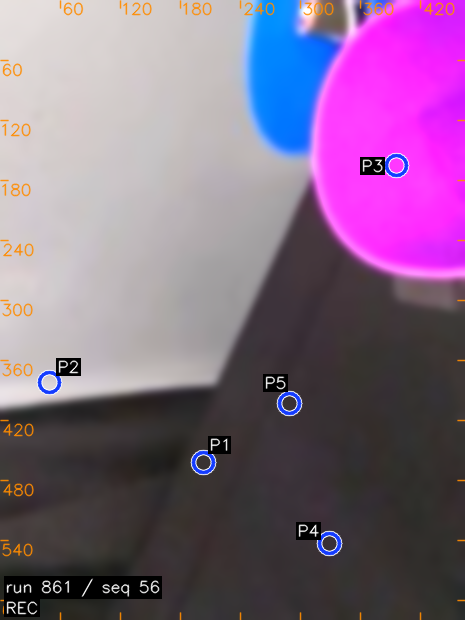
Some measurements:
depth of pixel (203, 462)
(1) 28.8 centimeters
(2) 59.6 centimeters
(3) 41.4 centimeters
2
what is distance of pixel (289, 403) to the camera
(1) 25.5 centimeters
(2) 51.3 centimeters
2
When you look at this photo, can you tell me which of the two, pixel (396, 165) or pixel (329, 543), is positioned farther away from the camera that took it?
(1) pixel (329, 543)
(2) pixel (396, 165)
1
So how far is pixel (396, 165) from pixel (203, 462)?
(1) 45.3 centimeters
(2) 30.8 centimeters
1
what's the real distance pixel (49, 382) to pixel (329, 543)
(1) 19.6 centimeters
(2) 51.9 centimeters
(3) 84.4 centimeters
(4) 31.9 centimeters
2
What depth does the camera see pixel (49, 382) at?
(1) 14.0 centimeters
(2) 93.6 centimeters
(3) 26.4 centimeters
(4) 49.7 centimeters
2
